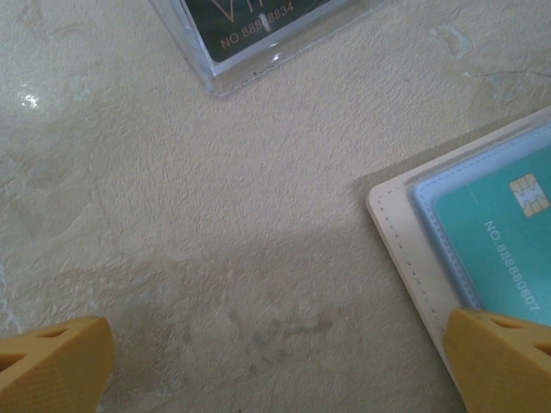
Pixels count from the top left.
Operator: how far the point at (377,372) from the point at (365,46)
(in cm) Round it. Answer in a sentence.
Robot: The distance of the point at (377,372) from the point at (365,46) is about 11 cm.
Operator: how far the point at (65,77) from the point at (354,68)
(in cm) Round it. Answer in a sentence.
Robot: The distance of the point at (65,77) from the point at (354,68) is about 10 cm.
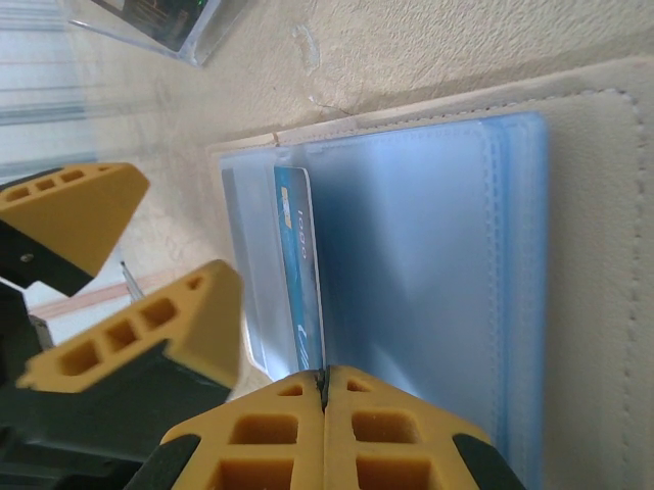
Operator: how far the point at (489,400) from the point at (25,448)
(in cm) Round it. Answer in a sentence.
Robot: The distance of the point at (489,400) from the point at (25,448) is about 11 cm.
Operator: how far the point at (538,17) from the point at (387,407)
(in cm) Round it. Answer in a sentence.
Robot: The distance of the point at (538,17) from the point at (387,407) is about 7 cm.
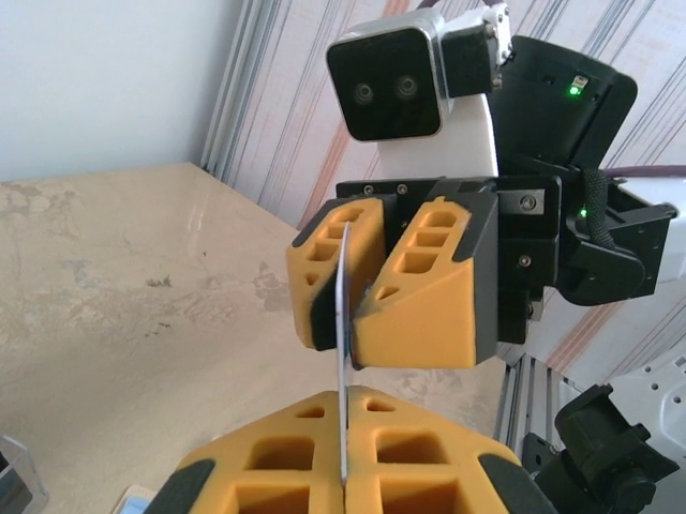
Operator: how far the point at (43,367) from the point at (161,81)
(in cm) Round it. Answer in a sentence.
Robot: The distance of the point at (43,367) from the point at (161,81) is about 58 cm.
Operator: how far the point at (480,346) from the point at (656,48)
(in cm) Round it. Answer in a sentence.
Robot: The distance of the point at (480,346) from the point at (656,48) is about 62 cm.
